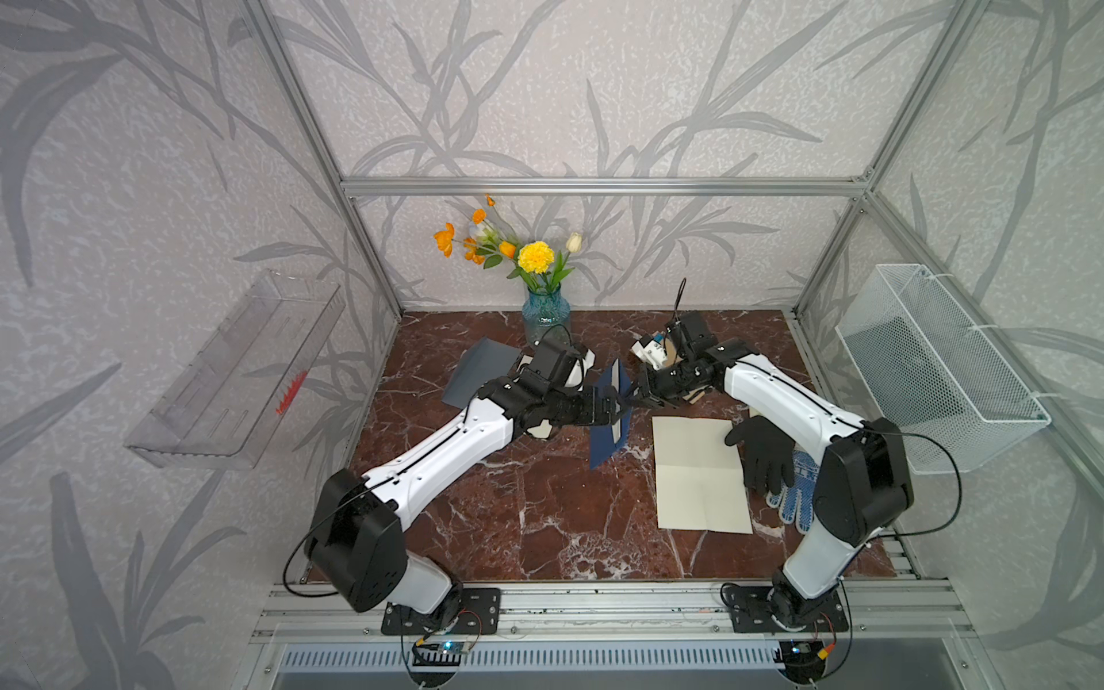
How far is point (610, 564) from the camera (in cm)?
80.4
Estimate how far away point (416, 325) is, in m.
1.20
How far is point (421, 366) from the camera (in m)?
1.11
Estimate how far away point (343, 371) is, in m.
1.01
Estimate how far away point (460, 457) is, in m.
0.49
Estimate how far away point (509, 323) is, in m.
1.21
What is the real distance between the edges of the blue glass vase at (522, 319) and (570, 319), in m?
0.12
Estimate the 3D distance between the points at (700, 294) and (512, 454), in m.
0.71
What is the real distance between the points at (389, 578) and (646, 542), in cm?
52.1
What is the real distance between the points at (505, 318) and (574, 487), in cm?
53.5
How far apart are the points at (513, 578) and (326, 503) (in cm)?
46.9
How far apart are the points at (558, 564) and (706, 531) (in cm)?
30.0
